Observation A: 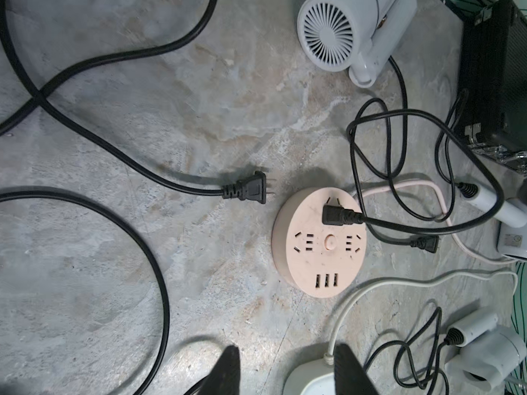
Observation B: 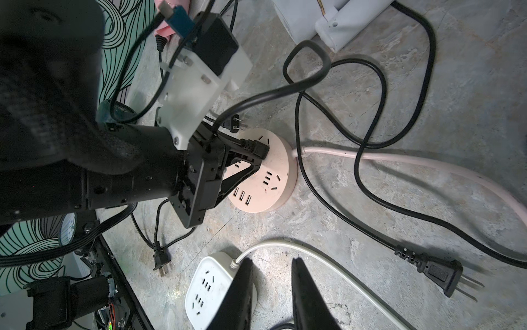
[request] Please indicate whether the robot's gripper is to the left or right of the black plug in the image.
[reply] left
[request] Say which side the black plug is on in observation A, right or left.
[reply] right
